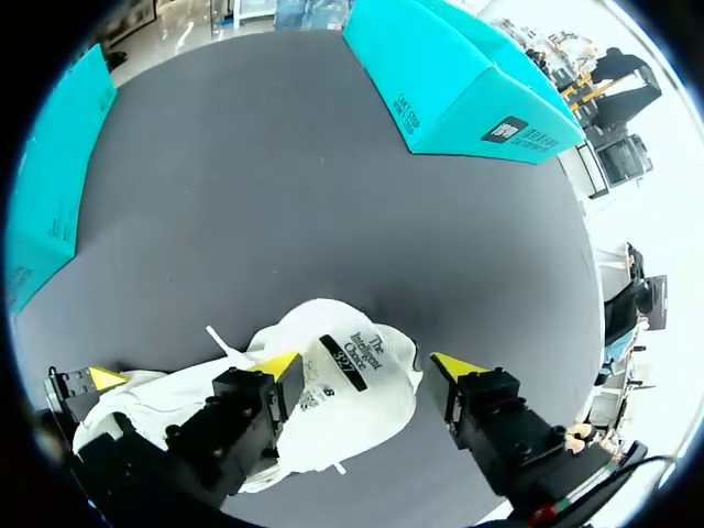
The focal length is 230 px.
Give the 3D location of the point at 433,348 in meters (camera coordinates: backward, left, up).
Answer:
(-0.210, -0.065, -0.075)

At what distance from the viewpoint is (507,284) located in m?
0.257

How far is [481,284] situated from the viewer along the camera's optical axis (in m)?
0.240

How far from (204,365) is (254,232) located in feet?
0.385

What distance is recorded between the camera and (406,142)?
0.767 ft

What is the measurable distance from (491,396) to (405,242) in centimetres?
16.6

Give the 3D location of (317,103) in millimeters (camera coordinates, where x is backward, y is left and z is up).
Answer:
(-205, 56, 186)

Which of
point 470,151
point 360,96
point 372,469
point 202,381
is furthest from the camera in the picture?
point 470,151

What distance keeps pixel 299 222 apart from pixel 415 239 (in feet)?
0.356

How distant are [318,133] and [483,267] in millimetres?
233

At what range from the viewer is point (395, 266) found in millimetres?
208

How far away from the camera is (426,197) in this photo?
0.230 metres

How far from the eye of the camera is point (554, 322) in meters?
0.296

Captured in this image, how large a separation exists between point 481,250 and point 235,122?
0.307 m

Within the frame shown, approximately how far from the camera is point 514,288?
0.261 meters

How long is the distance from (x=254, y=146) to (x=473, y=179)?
0.259 metres

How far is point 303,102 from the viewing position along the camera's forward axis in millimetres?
199

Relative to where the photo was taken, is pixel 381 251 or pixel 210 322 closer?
pixel 210 322

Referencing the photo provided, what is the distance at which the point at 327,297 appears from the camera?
0.185 metres

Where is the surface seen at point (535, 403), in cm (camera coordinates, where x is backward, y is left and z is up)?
(-26.1, -27.9, -22.0)

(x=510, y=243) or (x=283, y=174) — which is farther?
(x=510, y=243)

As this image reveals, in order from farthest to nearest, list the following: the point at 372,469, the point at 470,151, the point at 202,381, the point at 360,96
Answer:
1. the point at 470,151
2. the point at 360,96
3. the point at 372,469
4. the point at 202,381
